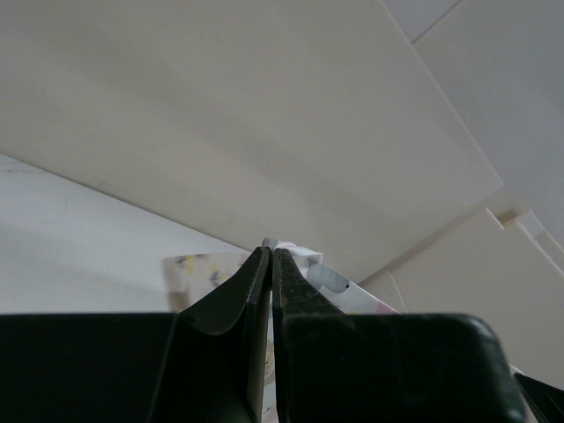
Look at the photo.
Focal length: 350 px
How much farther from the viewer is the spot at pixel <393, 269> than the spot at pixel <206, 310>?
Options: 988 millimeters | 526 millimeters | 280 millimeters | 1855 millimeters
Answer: 988 millimeters
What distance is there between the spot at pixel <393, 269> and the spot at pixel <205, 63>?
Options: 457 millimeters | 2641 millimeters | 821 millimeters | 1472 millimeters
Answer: 821 millimeters
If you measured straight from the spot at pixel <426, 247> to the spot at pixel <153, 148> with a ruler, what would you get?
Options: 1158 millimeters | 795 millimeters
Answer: 795 millimeters
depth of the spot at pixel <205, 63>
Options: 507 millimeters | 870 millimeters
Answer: 507 millimeters
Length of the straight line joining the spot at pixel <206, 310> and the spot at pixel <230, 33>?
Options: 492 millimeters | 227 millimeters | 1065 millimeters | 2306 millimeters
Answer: 492 millimeters
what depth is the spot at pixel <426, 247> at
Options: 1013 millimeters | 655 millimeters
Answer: 1013 millimeters
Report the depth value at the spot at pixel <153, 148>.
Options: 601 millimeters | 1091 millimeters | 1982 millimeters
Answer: 601 millimeters
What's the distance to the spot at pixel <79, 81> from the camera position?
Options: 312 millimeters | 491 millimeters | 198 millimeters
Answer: 491 millimeters
